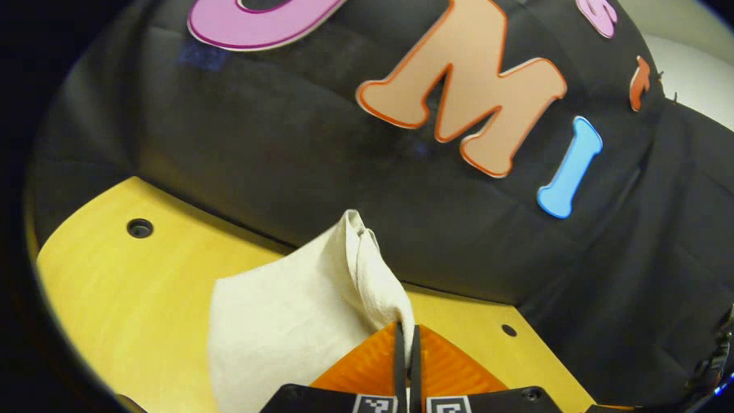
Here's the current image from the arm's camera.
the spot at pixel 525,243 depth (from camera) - 46.2 cm
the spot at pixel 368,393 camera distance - 6.8 cm
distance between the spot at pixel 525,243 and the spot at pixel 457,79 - 39.2 cm
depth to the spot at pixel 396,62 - 28.7 cm
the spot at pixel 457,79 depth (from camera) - 30.0 cm
